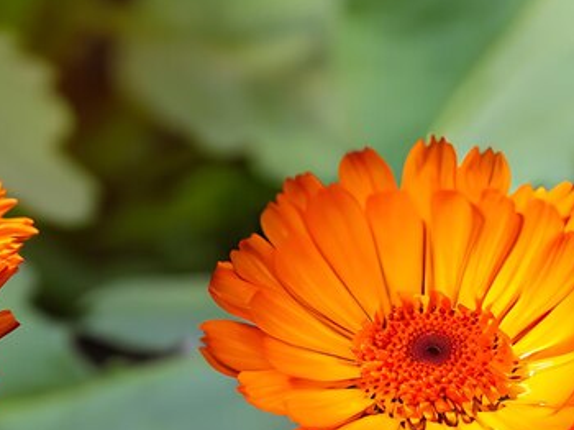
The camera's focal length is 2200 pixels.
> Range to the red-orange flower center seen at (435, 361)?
25.6 cm.
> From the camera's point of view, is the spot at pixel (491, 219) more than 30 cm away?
No.
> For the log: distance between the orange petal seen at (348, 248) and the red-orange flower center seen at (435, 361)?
1.7 cm.
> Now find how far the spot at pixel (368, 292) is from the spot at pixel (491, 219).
1.9 cm.
